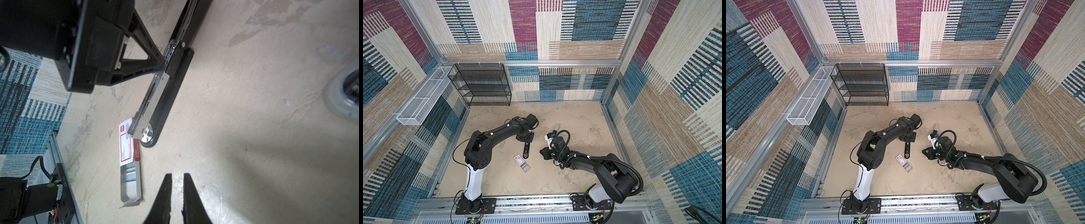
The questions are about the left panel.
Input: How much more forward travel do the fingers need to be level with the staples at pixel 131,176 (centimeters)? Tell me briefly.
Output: To be level with the staples at pixel 131,176, the gripper must still advance 6.9 centimeters.
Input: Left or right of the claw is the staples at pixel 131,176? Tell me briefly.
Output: Aligning the TCP with the staples at pixel 131,176 requires a shift to the left.
